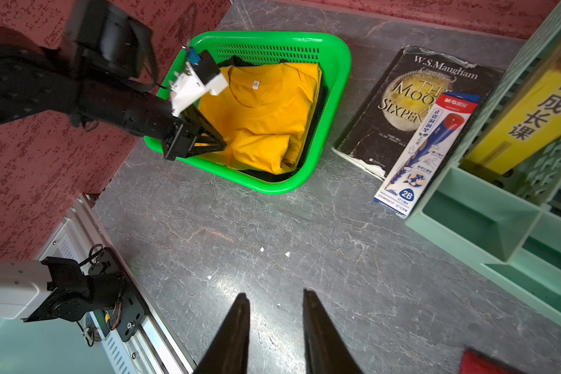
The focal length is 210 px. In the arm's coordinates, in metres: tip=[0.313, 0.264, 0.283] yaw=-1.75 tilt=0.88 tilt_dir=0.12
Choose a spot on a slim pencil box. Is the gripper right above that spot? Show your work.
Slim pencil box: at (427, 146)
Spot straight below the gripper: (332, 282)
Offset right in the image ~ 0.153 m
Offset up in the image ~ 0.174 m
Image right, in the arm's axes = (cos(yaw), sin(yaw)) = (cos(-1.75), sin(-1.75)) = (-0.178, -0.984)
Image up, in the arm's axes = (-sin(yaw), cos(yaw)) = (0.984, -0.178)
Move = offset right * image right + offset up * image up = 0.153 * (-0.178, -0.984) + 0.174 * (0.984, -0.178) = (0.144, -0.182) m
Target = tip + move = (0.313, 0.264) + (0.144, -0.182) = (0.457, 0.082) m
Length of the move = sqrt(0.144**2 + (-0.182)**2) = 0.232 m
Lined up (within 0.02 m)? 0.232 >= 0.02, so no
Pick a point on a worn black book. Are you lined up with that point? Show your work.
Worn black book: at (410, 96)
Spot straight below the gripper: (332, 282)
Offset right in the image ~ 0.154 m
Offset up in the image ~ 0.272 m
Image right, in the arm's axes = (cos(yaw), sin(yaw)) = (cos(-1.75), sin(-1.75)) = (-0.178, -0.984)
Image up, in the arm's axes = (-sin(yaw), cos(yaw)) = (0.984, -0.178)
Move = offset right * image right + offset up * image up = 0.154 * (-0.178, -0.984) + 0.272 * (0.984, -0.178) = (0.240, -0.200) m
Target = tip + move = (0.313, 0.264) + (0.240, -0.200) = (0.553, 0.064) m
Length of the move = sqrt(0.240**2 + (-0.200)**2) = 0.312 m
Lined up (within 0.02 m)? 0.312 >= 0.02, so no
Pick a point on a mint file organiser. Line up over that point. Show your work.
Mint file organiser: at (498, 212)
Spot straight below the gripper: (332, 282)
Offset right in the image ~ 0.204 m
Offset up in the image ~ 0.077 m
Image right, in the arm's axes = (cos(yaw), sin(yaw)) = (cos(-1.75), sin(-1.75)) = (-0.178, -0.984)
Image up, in the arm's axes = (-sin(yaw), cos(yaw)) = (0.984, -0.178)
Move = offset right * image right + offset up * image up = 0.204 * (-0.178, -0.984) + 0.077 * (0.984, -0.178) = (0.039, -0.214) m
Target = tip + move = (0.313, 0.264) + (0.039, -0.214) = (0.352, 0.050) m
Length of the move = sqrt(0.039**2 + (-0.214)**2) = 0.218 m
Already lined up (within 0.02 m)? 0.218 >= 0.02, so no
